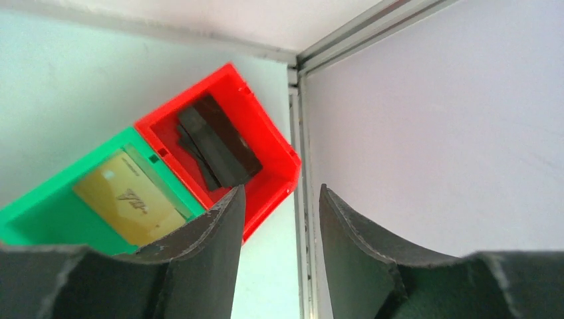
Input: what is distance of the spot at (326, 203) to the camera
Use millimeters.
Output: The depth is 122 mm.
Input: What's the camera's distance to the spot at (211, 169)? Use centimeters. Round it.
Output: Somewhere near 35 cm.
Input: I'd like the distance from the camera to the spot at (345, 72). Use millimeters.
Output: The spot at (345, 72) sits about 410 mm away.
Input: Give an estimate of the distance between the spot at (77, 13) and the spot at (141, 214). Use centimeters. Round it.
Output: Roughly 22 cm.
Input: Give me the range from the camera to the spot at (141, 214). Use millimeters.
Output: 312 mm, roughly.
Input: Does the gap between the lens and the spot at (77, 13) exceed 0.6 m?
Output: no
